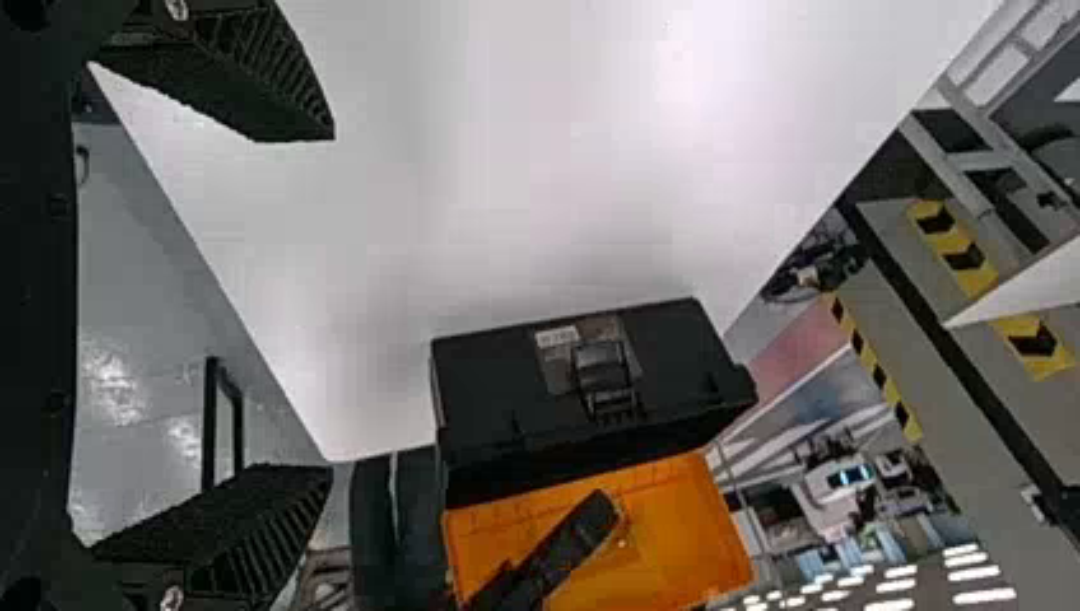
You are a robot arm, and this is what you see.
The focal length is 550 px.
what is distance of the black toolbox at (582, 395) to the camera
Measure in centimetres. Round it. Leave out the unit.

57

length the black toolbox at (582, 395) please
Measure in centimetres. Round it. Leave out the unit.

34

